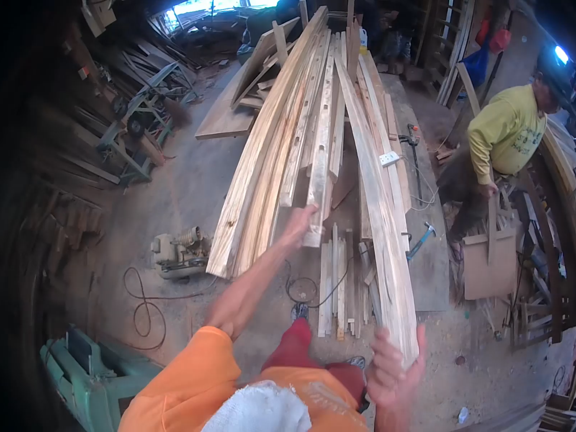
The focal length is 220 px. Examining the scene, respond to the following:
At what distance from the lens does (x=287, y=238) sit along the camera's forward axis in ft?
1.56

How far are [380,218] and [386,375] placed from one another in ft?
0.87

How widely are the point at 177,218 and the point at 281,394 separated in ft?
6.75

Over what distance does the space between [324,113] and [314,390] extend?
89.1 centimetres

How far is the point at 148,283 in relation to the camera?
5.764ft

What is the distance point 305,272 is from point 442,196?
1.15m

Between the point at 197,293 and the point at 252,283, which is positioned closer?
the point at 252,283

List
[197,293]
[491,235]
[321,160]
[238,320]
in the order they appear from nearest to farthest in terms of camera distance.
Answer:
1. [238,320]
2. [321,160]
3. [491,235]
4. [197,293]

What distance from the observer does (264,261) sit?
1.455ft

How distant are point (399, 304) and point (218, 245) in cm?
55.1

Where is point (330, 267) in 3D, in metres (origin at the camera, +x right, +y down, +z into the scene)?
(0.294, 0.364, 1.506)

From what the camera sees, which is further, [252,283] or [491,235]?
[491,235]

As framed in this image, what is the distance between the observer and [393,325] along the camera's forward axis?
25.4 cm

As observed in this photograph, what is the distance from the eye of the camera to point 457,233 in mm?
1319

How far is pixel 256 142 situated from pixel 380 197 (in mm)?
556

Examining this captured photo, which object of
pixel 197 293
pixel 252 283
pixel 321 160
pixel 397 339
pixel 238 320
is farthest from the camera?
pixel 197 293

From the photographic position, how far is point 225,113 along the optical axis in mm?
1430

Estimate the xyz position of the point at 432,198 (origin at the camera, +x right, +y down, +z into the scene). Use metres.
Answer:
(0.930, -0.126, 1.215)

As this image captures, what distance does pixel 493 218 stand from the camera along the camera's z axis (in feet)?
2.76

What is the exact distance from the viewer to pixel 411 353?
0.725 feet

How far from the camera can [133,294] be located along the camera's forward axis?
175.7 cm

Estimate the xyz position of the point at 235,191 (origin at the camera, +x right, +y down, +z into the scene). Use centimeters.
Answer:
(-17.9, -8.5, 73.4)

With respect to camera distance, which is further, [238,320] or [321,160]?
[321,160]
